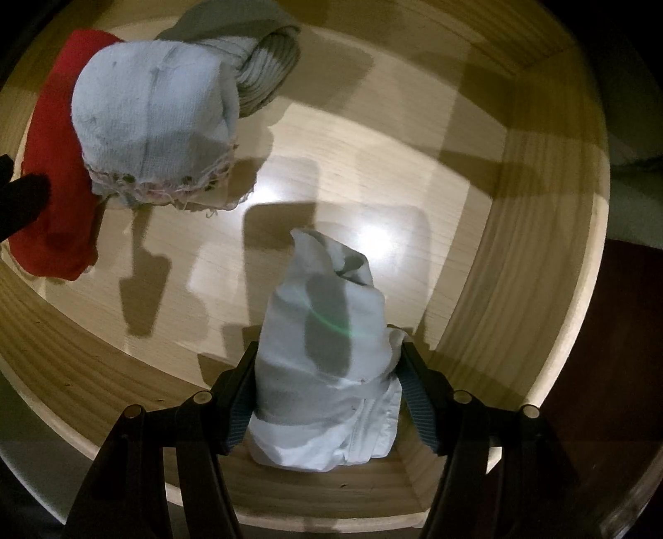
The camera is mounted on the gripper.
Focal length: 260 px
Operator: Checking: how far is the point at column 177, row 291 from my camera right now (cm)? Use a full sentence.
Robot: By my estimate, the point at column 177, row 291 is 9.9 centimetres from the camera.
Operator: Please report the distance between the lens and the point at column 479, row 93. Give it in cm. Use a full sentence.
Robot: The point at column 479, row 93 lies at roughly 9.5 centimetres from the camera.
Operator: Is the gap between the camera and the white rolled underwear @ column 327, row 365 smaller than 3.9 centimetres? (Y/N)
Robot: N.
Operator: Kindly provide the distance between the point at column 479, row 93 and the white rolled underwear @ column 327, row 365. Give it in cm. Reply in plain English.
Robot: Straight-line distance, the point at column 479, row 93 to the white rolled underwear @ column 327, row 365: 15.8 centimetres.
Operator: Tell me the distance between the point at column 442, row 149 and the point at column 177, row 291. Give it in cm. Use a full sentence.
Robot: The point at column 442, row 149 and the point at column 177, row 291 are 13.8 centimetres apart.
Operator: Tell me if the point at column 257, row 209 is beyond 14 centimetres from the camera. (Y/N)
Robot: N.
